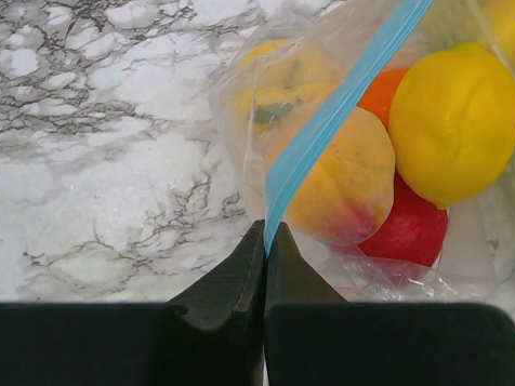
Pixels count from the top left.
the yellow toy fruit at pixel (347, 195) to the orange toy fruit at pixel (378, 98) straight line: 0.070 meters
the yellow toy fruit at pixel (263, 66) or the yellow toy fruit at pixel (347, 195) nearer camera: the yellow toy fruit at pixel (347, 195)
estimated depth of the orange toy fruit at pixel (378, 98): 0.248 meters
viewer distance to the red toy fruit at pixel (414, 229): 0.244 meters
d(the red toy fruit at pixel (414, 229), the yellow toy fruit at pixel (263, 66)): 0.137 meters
